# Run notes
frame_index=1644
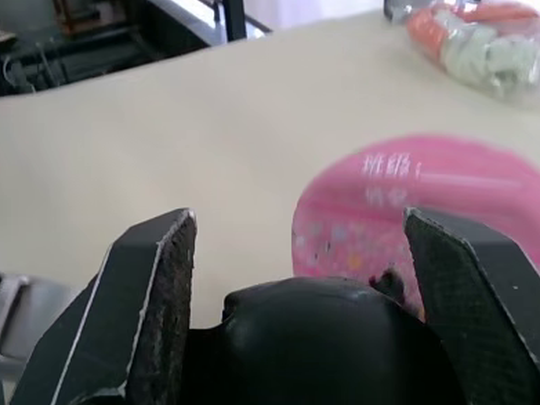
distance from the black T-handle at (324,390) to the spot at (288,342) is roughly 0.9 cm
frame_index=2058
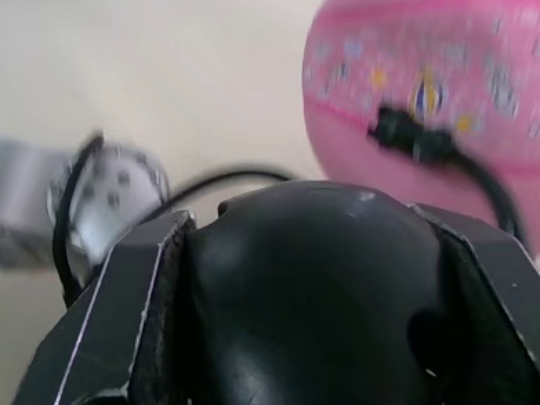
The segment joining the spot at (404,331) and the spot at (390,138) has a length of 16.6 cm.
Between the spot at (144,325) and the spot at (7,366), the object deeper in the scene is the spot at (7,366).
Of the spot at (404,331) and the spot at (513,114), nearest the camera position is the spot at (404,331).
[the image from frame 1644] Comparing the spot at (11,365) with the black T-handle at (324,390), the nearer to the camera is the black T-handle at (324,390).
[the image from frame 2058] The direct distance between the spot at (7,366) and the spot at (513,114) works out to 27.5 cm.
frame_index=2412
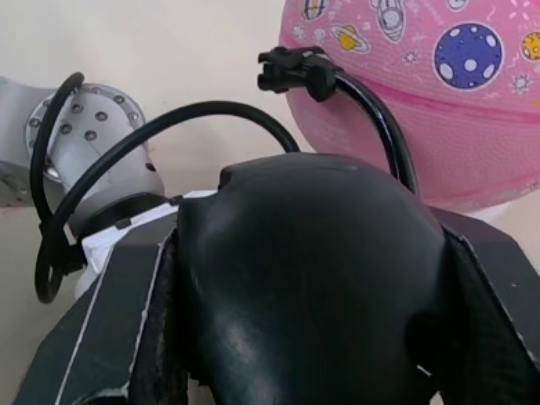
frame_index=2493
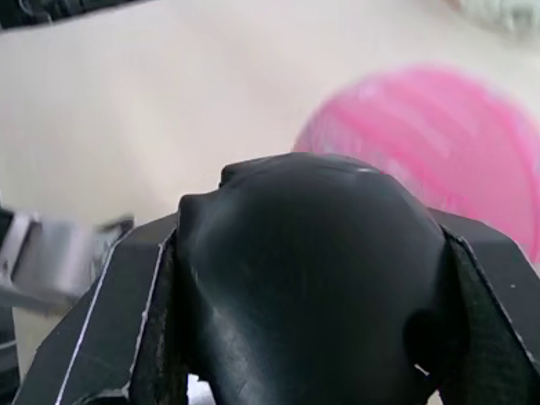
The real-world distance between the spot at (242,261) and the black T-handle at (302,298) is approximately 0.9 cm.
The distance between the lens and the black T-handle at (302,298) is 6.9 cm.
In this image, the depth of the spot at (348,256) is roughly 7.2 cm.
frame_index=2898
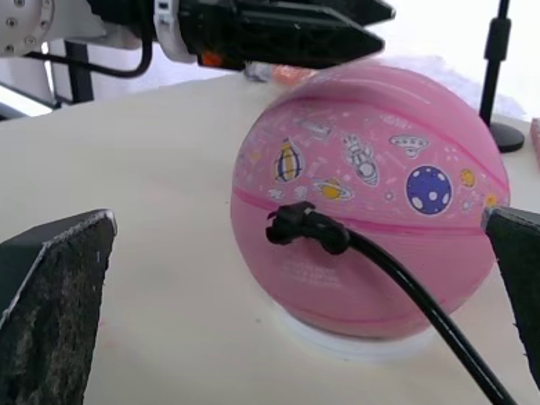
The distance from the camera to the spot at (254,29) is 26.6 cm.
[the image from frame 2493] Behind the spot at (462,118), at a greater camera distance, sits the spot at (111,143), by 25.7 cm.
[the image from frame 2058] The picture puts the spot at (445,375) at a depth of 7.6 cm.
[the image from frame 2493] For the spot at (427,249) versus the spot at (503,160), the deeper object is the spot at (503,160).
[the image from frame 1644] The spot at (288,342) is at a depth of 7.7 cm.
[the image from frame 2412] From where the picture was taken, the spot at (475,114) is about 22.4 cm away.
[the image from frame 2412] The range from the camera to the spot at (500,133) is 22.8 cm.
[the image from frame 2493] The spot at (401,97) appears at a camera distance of 32.6 cm.
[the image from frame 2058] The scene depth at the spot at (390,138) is 22.6 cm.
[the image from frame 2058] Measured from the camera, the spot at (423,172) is 23.1 cm away.
